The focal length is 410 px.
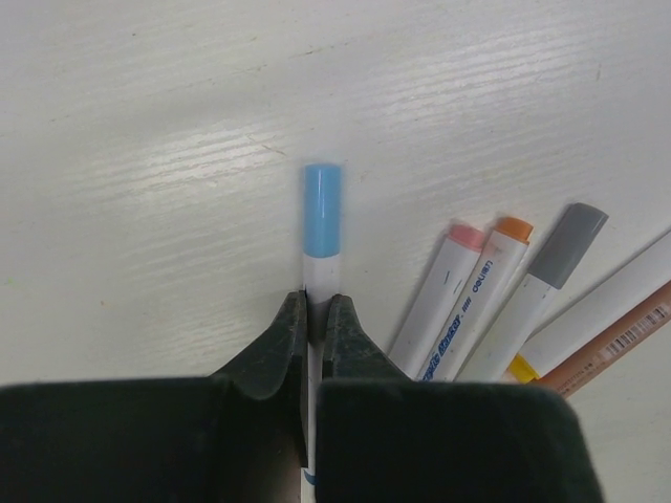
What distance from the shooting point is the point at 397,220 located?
5.71 inches

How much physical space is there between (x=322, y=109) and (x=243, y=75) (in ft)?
0.090

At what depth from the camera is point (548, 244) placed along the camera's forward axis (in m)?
0.146

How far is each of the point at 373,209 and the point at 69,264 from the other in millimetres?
110

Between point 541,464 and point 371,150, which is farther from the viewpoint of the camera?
point 371,150

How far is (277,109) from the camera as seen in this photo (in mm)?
135

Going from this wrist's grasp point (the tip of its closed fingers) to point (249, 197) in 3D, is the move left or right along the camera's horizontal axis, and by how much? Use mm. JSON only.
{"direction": "left", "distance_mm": 25}

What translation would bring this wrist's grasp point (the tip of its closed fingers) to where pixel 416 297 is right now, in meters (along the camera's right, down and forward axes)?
(0.035, -0.002, 0.003)

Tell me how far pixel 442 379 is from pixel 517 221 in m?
0.066

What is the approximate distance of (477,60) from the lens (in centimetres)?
13.3

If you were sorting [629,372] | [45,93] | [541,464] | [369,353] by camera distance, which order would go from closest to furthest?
[541,464]
[369,353]
[45,93]
[629,372]

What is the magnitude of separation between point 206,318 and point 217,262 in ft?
0.072

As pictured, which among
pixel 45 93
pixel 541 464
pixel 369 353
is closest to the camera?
pixel 541 464

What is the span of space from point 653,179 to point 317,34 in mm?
127

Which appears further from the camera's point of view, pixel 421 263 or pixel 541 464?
pixel 421 263

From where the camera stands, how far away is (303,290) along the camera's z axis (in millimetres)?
146

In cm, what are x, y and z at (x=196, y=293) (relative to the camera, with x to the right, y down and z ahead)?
(-5.2, 1.3, 14.9)

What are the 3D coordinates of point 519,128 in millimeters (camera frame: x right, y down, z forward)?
(62, -44, 139)

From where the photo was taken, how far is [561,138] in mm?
140

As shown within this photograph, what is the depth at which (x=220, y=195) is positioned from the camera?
0.141m

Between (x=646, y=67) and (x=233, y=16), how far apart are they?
0.136 m

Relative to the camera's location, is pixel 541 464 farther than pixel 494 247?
No

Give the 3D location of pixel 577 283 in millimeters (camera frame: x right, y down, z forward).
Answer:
(89, 10, 152)

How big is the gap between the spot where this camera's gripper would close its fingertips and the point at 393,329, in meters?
0.029

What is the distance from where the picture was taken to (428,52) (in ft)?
0.434

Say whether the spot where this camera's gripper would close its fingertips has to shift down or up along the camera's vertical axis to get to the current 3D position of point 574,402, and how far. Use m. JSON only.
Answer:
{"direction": "down", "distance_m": 0.043}

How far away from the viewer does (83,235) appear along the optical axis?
14.2cm
